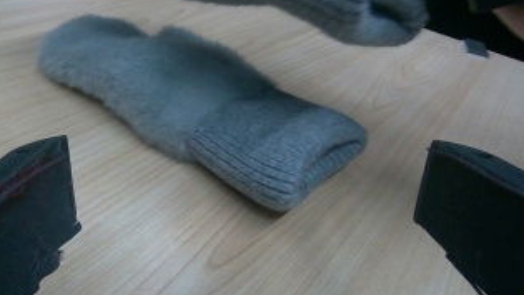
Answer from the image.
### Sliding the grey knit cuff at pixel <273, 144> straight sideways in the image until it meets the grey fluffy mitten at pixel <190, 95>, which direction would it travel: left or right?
left

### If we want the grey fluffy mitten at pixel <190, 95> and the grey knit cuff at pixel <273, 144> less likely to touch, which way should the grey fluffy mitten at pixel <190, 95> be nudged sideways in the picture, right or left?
left

